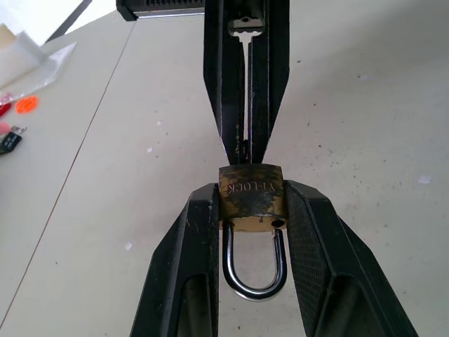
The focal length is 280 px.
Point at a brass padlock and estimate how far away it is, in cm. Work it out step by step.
Location: (251, 187)
Edge pixels: (252, 163), (254, 231)
Apparent span = sqrt((254 - 252)^2 + (231 - 163)^2) = 68 px
Physical span ≈ 2.3 cm
Depth = focal length * physical span / apparent span = 280 * 2.3 / 68 = 9.5 cm
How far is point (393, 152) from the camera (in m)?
0.159
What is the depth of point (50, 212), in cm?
25.3
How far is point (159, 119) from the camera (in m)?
0.273
